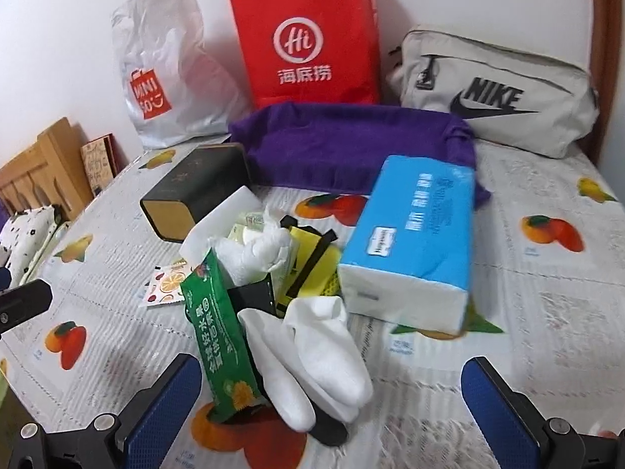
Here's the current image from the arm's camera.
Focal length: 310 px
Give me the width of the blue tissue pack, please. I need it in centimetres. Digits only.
8.4

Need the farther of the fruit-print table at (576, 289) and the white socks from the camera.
fruit-print table

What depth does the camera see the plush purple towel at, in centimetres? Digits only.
41.9

